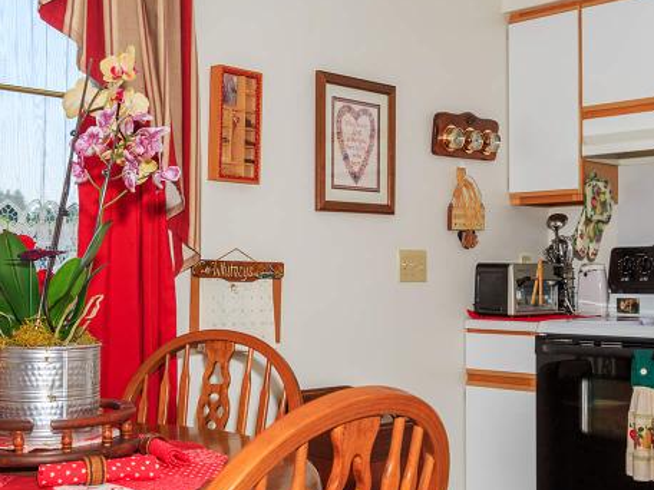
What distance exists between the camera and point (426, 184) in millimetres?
3731

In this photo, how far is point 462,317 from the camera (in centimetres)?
386

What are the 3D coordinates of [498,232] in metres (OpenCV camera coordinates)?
(0.69, -0.05, 4.04)

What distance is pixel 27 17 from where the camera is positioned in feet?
8.36

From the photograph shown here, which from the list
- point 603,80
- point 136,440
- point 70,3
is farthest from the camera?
point 603,80

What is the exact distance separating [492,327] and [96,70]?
1.88 metres

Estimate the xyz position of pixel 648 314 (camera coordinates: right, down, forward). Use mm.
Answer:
(1243, 273, 3878)

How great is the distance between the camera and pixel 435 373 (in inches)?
146

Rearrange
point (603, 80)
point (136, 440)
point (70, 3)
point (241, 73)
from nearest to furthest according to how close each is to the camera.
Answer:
point (136, 440) < point (70, 3) < point (241, 73) < point (603, 80)

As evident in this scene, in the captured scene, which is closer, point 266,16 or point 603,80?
point 266,16

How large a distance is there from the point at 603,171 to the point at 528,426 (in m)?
1.10

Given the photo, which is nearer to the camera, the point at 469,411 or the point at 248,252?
the point at 248,252

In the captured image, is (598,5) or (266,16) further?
(598,5)

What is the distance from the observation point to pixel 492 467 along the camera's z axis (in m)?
3.72

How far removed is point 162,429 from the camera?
2.14 metres

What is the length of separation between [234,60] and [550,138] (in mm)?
1504

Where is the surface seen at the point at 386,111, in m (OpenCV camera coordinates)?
(0.21, -0.47, 3.53)

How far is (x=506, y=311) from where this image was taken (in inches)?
149

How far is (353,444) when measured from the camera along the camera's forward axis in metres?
1.09

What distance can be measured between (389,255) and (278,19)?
936mm

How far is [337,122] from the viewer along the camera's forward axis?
3338mm

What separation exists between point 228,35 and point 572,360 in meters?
1.59

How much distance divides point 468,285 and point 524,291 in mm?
259
